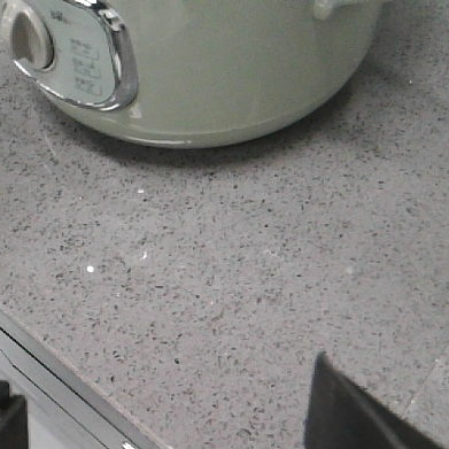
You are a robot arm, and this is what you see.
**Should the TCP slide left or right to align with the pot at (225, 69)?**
Right

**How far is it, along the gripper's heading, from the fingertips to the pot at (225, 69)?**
0.212 meters

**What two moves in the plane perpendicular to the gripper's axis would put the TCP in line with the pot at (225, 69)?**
Right by 0.033 meters and up by 0.061 meters

